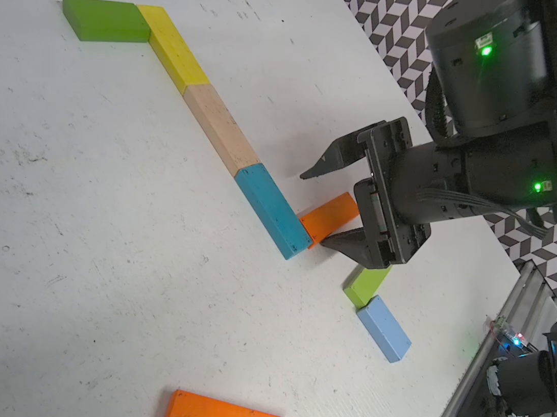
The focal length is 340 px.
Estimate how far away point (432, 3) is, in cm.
59.6
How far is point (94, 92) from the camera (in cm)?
28.4
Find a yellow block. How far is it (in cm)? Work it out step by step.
Pixel: (168, 44)
Endpoints: (144, 5), (193, 85)
Apparent size = sqrt((193 - 144)**2 + (85 - 5)**2) = 94 px
Physical size ~ 8.8 cm
Depth = focal length * physical size / apparent size = 340 * 8.8 / 94 = 31.8 cm
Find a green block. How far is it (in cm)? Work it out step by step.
Pixel: (103, 21)
Endpoints: (103, 40), (107, 0)
Apparent size = sqrt((107 - 103)**2 + (40 - 0)**2) = 40 px
Physical size ~ 3.6 cm
Depth = focal length * physical size / apparent size = 340 * 3.6 / 40 = 30.6 cm
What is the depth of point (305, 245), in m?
0.327
